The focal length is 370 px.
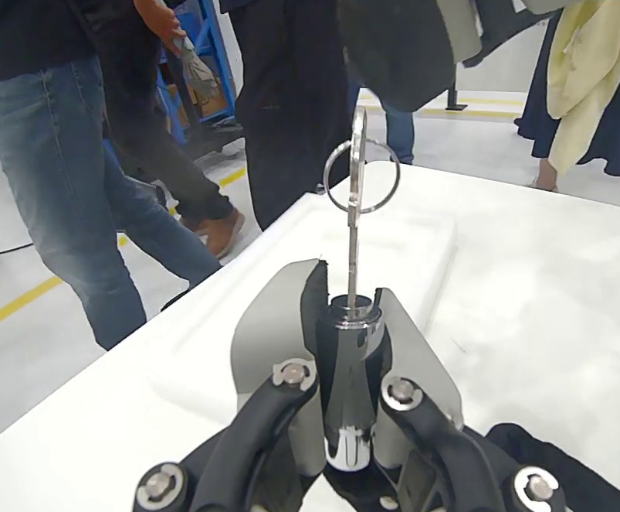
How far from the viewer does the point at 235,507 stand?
0.061 metres

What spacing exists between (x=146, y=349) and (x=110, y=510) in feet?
0.492

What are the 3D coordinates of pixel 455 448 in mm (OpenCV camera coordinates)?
(28, 38, 66)

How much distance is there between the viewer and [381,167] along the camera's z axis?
2.153ft

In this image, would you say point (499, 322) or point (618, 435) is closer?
point (618, 435)

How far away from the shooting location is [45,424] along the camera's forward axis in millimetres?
311

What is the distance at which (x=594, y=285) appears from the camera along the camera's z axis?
1.174ft

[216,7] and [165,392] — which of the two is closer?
[165,392]

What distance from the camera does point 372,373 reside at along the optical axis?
0.102 meters

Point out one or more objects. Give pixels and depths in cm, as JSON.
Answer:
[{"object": "silver key", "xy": [356, 191], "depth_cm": 10.5}, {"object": "chrome lock cylinder", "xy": [350, 377], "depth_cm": 10.2}]

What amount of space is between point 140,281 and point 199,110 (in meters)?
1.860

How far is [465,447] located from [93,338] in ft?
5.049

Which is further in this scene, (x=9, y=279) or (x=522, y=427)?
(x=9, y=279)

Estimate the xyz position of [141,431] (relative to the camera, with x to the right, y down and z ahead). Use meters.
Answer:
(-0.135, 0.140, 0.294)

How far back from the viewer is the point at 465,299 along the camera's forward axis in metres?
0.369

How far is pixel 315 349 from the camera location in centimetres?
9.7

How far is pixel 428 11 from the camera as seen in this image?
5.81 inches

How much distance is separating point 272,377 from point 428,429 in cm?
3.5
